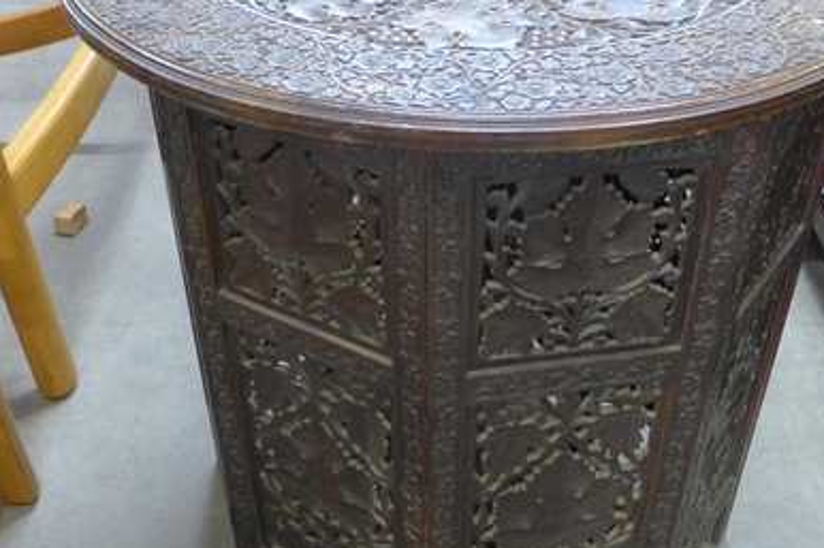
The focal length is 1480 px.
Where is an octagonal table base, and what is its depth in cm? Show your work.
Pixel: (487, 363)
Edges: (212, 401), (782, 318)
Span in pixels = √((782 − 212)² + (401 − 318)²) = 576 px
True span ≈ 44.5 cm
Depth = focal length × true span ÷ span in pixels = 1480 × 44.5 ÷ 576 = 114.3 cm
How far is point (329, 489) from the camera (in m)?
1.255
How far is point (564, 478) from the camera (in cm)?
121.1
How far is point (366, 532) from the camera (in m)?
1.266
